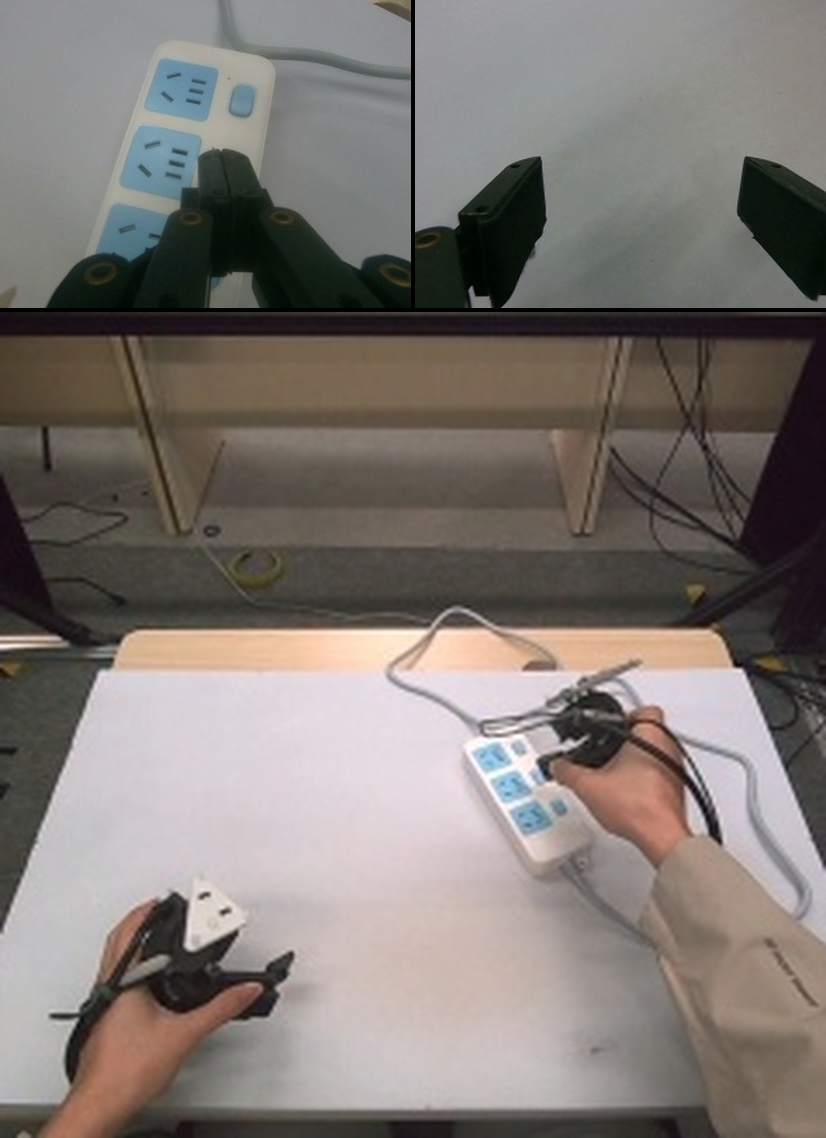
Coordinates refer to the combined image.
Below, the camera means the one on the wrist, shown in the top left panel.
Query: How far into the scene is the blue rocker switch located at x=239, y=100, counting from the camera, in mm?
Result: Approximately 152 mm.
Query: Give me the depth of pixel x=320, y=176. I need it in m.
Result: Approximately 0.170 m.
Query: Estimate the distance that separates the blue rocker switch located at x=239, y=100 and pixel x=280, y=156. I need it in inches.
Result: Approximately 1.8 in.
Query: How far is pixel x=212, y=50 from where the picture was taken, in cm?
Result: Approximately 16.4 cm.
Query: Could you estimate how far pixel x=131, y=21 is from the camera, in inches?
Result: Approximately 8.0 in.
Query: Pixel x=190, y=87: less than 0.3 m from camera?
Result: Yes.
